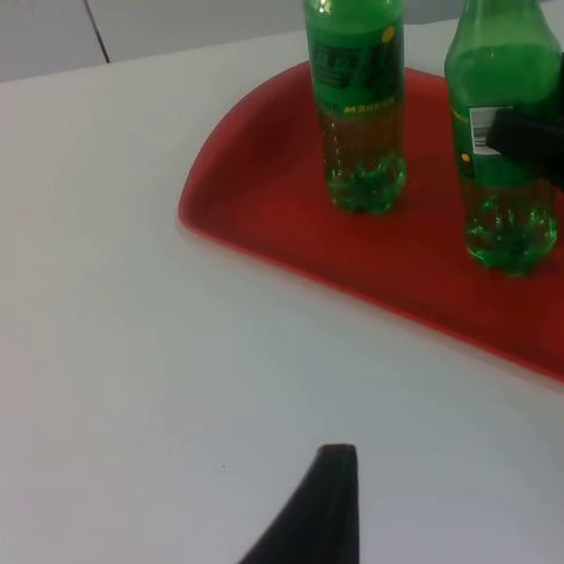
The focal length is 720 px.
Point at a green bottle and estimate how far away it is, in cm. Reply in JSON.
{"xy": [355, 35], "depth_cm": 43.6}
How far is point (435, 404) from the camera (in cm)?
44.9
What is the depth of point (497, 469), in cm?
42.0
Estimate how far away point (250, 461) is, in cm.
42.9
